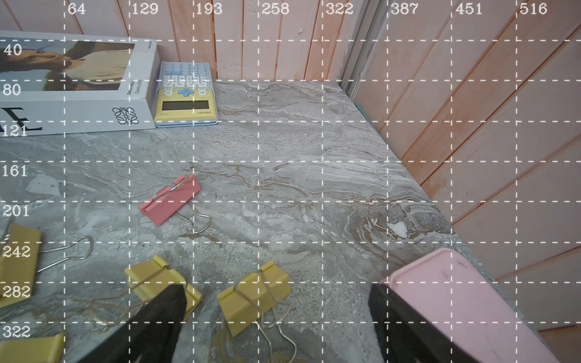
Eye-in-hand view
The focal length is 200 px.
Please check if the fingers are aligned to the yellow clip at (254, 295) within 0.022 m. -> No
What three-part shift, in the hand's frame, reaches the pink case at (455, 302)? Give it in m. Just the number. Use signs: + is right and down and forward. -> (0.133, 0.058, 0.037)
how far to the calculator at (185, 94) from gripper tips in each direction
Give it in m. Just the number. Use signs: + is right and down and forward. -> (-0.140, -0.058, 0.256)
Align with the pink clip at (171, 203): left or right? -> left
